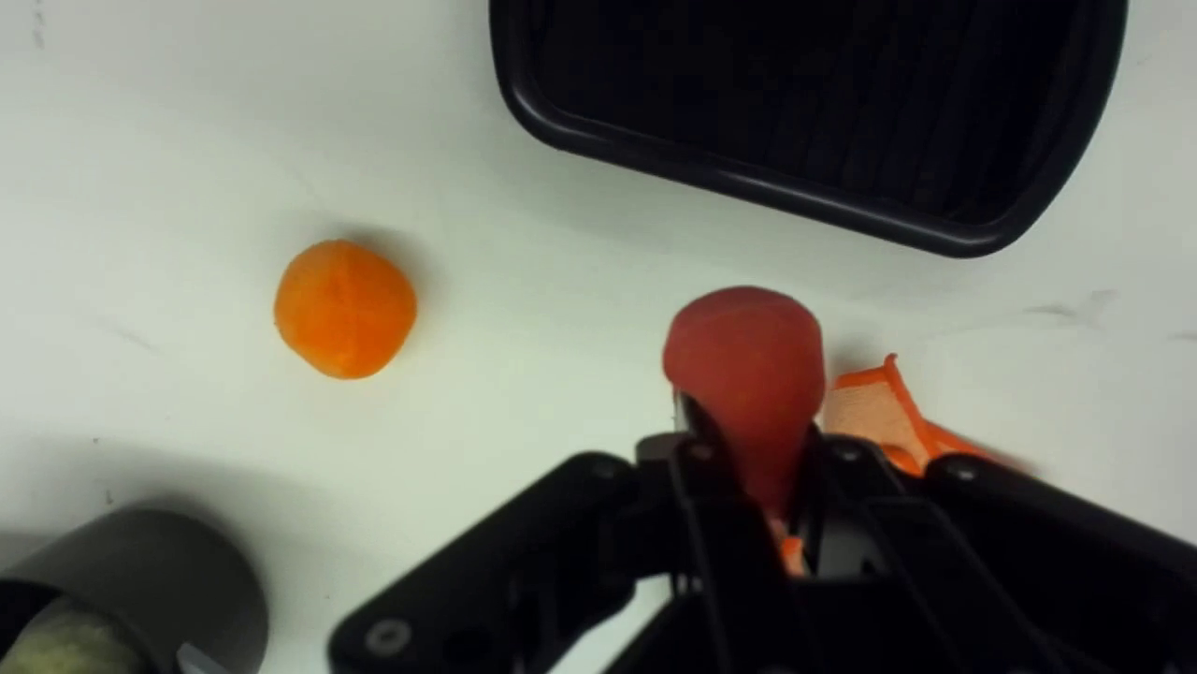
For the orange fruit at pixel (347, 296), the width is 5 centimeters.
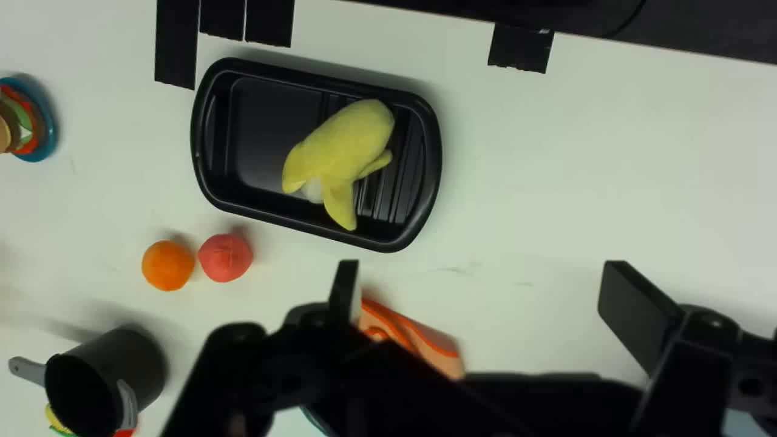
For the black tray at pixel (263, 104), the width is 15 centimeters.
